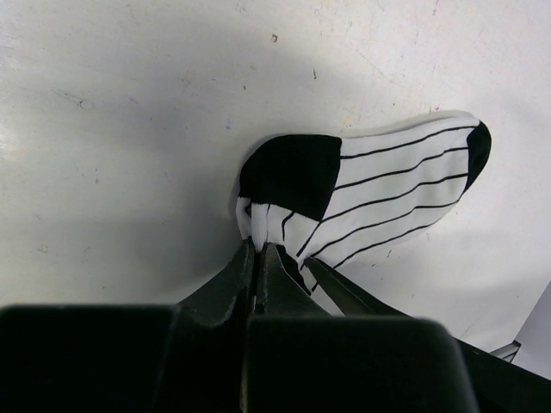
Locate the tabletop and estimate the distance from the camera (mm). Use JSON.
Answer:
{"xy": [130, 128], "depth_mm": 120}

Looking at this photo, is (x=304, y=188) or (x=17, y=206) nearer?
(x=17, y=206)

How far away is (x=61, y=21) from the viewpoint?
9.9 centimetres

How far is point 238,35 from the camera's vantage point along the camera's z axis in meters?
0.127

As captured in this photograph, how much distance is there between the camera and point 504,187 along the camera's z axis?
11.83 inches

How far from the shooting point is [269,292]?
0.292 feet

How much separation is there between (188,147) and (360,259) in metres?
0.144

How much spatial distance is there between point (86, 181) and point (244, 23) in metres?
0.082

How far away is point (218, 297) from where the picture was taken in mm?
85

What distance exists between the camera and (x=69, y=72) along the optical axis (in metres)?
0.105

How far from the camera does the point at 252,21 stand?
0.418 feet

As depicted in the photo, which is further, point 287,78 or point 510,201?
point 510,201

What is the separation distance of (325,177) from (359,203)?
0.119 ft

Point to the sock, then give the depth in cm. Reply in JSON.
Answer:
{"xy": [392, 193], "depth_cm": 21.0}

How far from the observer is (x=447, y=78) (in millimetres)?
199

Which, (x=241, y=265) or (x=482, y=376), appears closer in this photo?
(x=241, y=265)

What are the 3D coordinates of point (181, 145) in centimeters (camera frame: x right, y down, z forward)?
(-3.7, -2.5, 13.3)

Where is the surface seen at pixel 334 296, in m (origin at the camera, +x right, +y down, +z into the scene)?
(0.031, 0.045, 0.173)
